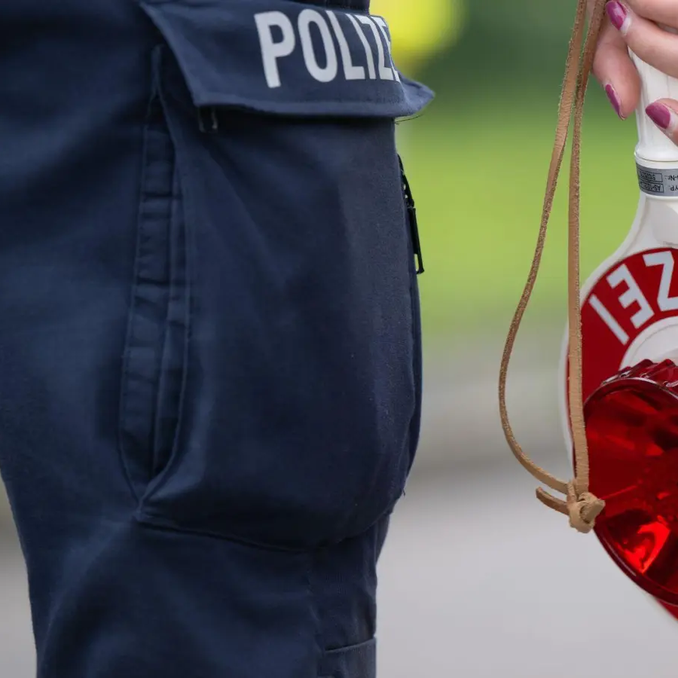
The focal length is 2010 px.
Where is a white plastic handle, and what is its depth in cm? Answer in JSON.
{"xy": [667, 90], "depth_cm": 67.3}
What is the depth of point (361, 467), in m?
0.612
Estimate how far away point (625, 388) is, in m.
0.672
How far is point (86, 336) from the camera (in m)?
0.573
